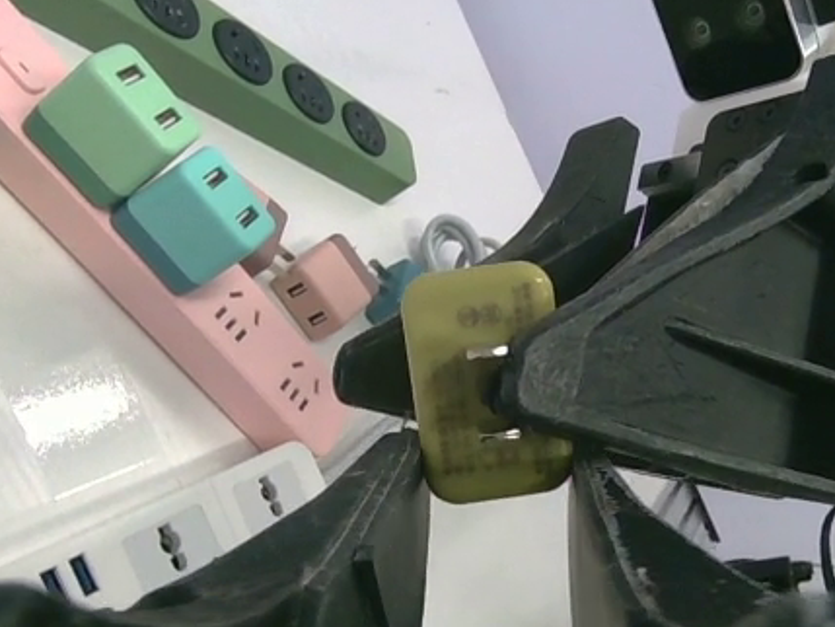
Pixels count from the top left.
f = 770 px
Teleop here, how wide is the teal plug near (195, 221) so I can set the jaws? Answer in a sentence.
The teal plug near (195, 221) has a width of 0.050 metres.

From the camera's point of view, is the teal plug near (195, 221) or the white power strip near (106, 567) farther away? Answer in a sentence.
Ranking the white power strip near (106, 567) and the teal plug near (195, 221) by depth, the farther comes out as the teal plug.

